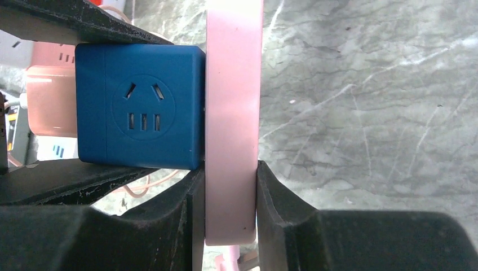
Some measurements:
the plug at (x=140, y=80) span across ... 5.9 cm
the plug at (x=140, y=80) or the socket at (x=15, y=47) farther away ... the socket
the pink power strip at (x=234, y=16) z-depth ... 11.2 cm
